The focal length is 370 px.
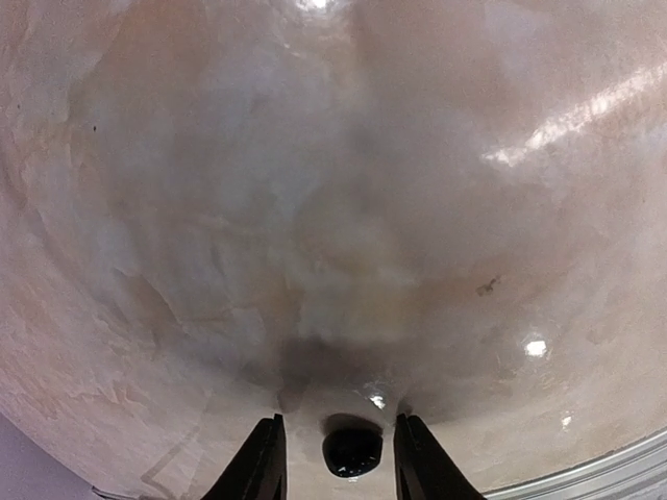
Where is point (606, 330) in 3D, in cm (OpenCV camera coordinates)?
(6.3, 1.9, 6.8)

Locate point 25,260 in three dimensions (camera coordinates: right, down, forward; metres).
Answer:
(-0.100, 0.003, 0.089)

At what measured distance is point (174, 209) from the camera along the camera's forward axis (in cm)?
6.9

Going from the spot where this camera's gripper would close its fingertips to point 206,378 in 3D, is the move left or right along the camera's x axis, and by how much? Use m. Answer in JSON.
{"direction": "left", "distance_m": 0.039}

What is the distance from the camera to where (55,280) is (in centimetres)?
9.0

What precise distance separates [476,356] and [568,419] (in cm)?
4.7

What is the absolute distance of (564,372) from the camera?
0.251ft

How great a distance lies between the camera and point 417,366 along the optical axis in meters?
0.082

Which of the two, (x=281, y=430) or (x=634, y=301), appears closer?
(x=634, y=301)

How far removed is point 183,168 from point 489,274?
0.060 meters

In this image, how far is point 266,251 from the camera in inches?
2.78

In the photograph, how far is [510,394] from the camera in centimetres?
8.3

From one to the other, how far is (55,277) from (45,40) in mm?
70

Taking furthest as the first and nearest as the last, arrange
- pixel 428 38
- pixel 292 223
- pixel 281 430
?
pixel 281 430
pixel 292 223
pixel 428 38

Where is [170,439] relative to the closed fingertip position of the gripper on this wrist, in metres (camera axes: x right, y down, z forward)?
(-0.073, 0.032, 0.041)

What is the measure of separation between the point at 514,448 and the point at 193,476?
0.159 metres

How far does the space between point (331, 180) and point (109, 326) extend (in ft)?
0.277

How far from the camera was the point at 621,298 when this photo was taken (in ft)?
0.205

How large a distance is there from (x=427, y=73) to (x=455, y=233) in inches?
1.09

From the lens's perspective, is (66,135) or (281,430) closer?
(66,135)

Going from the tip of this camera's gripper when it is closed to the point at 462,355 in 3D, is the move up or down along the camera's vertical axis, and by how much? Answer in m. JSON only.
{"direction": "up", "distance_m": 0.027}

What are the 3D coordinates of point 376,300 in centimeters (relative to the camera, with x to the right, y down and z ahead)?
(0.8, 1.0, 7.3)

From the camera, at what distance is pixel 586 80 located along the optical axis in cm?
4.3

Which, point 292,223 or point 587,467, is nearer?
point 292,223

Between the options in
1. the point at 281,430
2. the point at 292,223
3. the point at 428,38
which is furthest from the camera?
the point at 281,430

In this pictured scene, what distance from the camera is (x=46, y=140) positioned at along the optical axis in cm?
6.4

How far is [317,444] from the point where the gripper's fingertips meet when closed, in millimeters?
23
